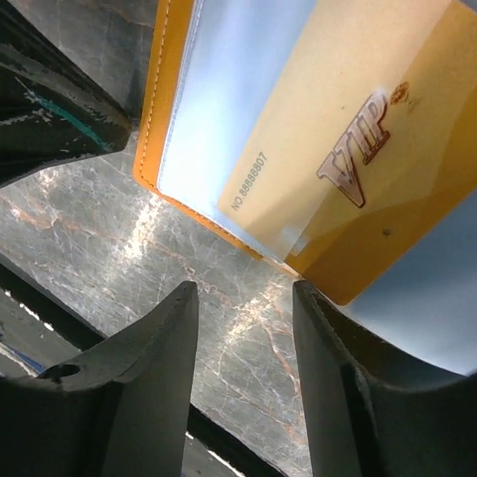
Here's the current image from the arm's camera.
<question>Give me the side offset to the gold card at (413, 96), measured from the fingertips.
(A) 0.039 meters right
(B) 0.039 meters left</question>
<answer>A</answer>
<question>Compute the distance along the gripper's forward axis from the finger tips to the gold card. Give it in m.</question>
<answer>0.007 meters</answer>
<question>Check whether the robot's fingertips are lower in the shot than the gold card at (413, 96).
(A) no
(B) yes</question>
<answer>B</answer>
